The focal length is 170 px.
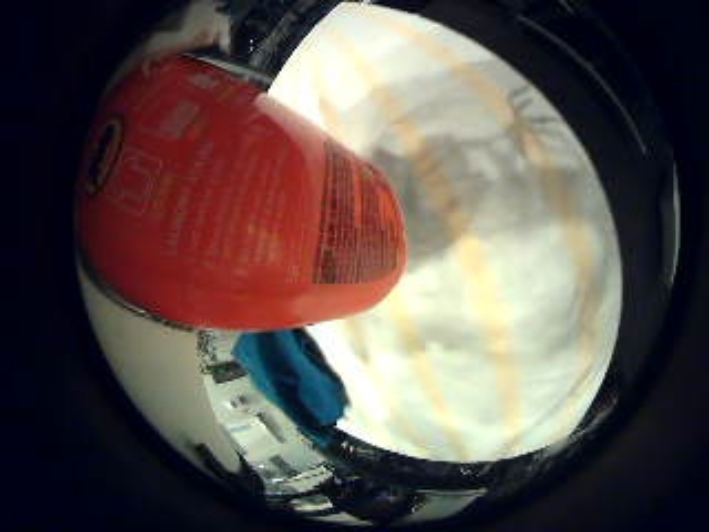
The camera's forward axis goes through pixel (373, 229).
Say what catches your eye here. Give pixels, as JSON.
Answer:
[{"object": "red spray bottle", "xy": [231, 211]}]

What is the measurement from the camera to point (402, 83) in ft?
0.405

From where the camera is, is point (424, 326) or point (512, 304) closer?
point (512, 304)

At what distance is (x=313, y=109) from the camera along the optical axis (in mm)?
208

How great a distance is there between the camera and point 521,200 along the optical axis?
7.7cm

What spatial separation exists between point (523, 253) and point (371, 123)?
158 mm

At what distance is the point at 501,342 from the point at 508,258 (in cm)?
5.8

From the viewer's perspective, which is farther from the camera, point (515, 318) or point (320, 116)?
point (320, 116)

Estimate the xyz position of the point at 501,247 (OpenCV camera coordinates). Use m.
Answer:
(0.073, 0.016, 0.083)

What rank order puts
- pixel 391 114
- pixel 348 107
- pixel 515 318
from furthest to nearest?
pixel 348 107, pixel 391 114, pixel 515 318

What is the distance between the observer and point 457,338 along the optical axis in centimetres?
9.4

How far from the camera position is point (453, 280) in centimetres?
10.0

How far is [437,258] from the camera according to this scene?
0.107 metres

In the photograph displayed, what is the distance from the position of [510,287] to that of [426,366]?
0.093m

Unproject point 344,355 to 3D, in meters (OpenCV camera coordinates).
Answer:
(-0.039, 0.160, 0.160)

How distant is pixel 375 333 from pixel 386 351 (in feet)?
0.065

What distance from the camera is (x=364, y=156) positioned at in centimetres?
14.7

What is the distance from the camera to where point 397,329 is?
0.400ft
